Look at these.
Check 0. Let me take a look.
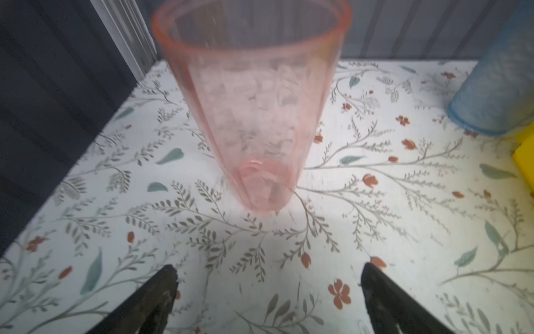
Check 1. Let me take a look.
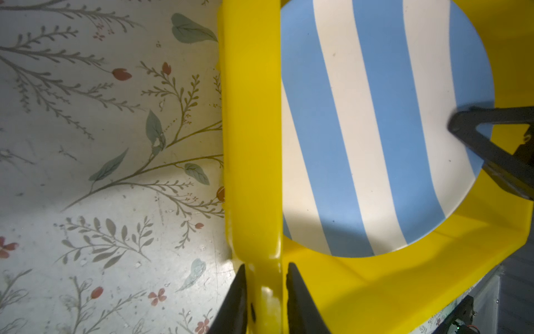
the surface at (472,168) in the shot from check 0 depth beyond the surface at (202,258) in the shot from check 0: 4.1cm
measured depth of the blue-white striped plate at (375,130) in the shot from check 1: 14.4cm
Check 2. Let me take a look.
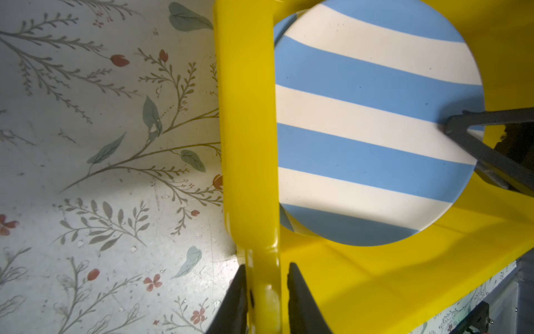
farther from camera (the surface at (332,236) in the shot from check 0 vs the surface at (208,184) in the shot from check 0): the surface at (208,184) in the shot from check 0
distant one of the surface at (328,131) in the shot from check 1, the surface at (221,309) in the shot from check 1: the surface at (328,131) in the shot from check 1
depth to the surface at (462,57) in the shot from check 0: 35.6cm
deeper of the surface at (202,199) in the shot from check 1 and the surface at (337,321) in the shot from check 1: the surface at (202,199) in the shot from check 1
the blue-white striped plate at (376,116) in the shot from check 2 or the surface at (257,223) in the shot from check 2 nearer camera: the surface at (257,223) in the shot from check 2
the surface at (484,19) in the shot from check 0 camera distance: 31.2cm
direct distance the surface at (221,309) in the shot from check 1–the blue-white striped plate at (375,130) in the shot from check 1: 14.6cm
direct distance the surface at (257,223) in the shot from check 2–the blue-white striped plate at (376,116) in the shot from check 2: 13.9cm
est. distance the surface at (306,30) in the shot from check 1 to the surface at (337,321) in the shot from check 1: 18.5cm
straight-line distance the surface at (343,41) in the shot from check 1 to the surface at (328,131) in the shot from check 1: 5.8cm
